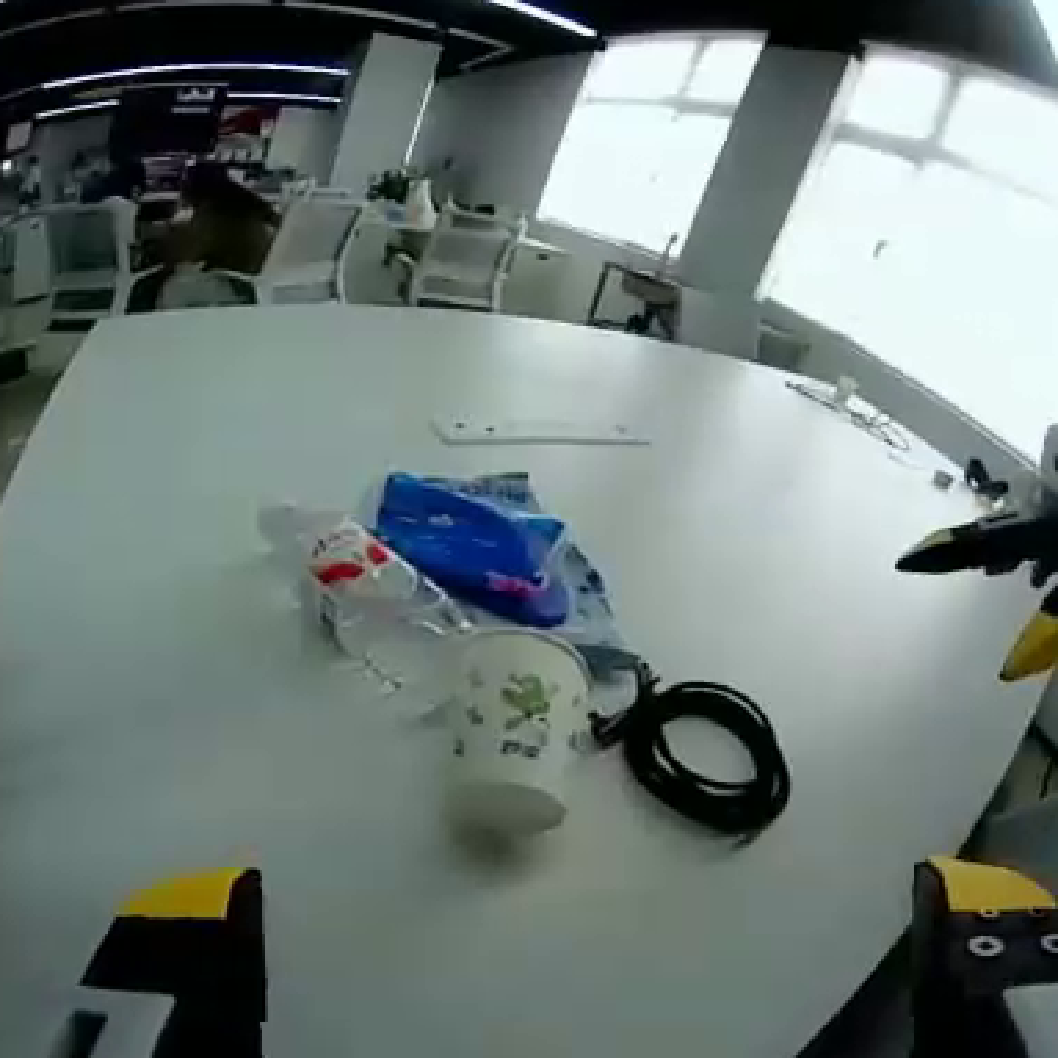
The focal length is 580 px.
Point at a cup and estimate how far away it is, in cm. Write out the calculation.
Position in the image: (520, 714)
Opposite edges: (501, 832), (533, 630)
Apparent span = sqrt((533 - 501)**2 + (832 - 630)**2) = 205 px
True span ~ 9.6 cm
Distance from the camera = focal length * true span / apparent span = 580 * 9.6 / 205 = 27.2 cm
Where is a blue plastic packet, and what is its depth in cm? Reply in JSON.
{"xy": [490, 553], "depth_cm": 38.4}
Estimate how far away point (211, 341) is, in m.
0.62
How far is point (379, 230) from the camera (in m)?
2.46
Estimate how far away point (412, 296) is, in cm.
248.6
